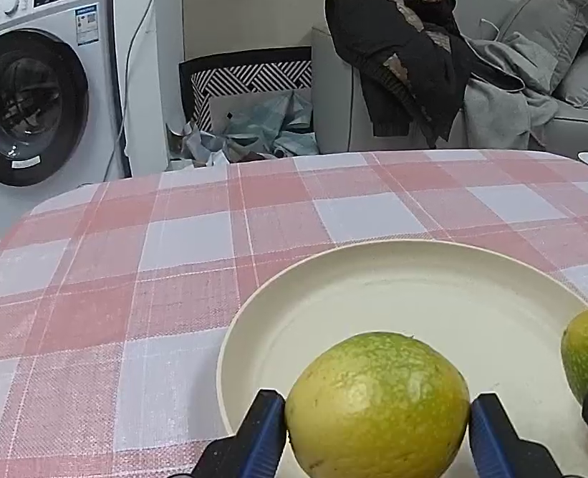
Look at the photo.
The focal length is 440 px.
> Compute the depth of point (130, 400) in camera coordinates. Answer in centimeters.
20.3cm
> what depth is point (387, 403) at
Answer in centimeters.
9.6cm
> how far away is point (137, 370) from the camera in this shot
Answer in centimeters.
22.1cm
